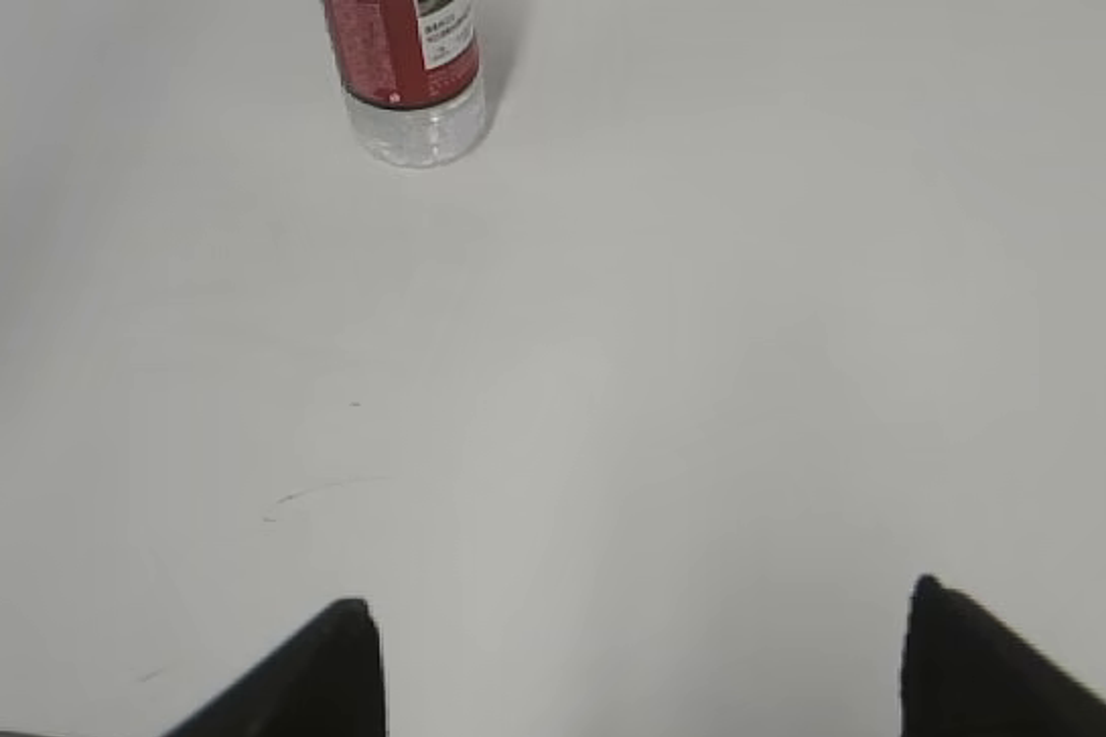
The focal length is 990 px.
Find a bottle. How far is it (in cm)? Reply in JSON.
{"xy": [408, 55], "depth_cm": 40.6}
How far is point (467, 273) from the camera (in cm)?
41.2
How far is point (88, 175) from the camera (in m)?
0.433
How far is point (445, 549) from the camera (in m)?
0.338
